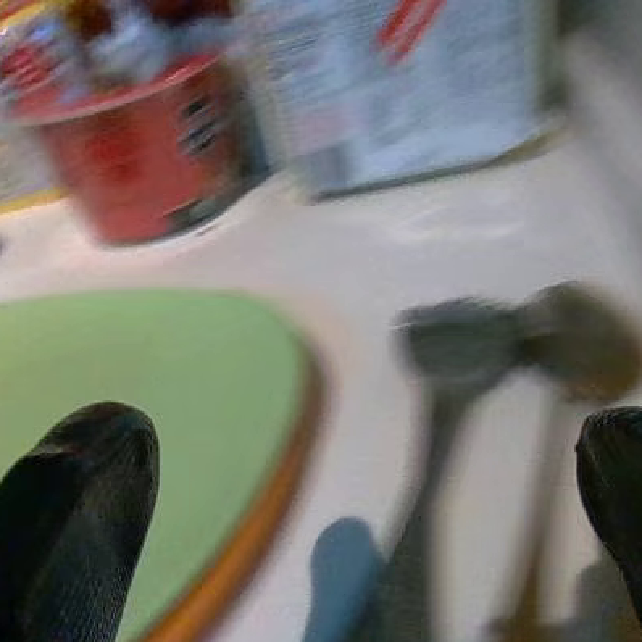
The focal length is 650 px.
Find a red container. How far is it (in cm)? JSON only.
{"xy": [144, 154], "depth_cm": 35.2}
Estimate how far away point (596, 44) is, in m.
0.33
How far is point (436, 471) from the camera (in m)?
0.19
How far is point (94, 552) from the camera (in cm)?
7.6
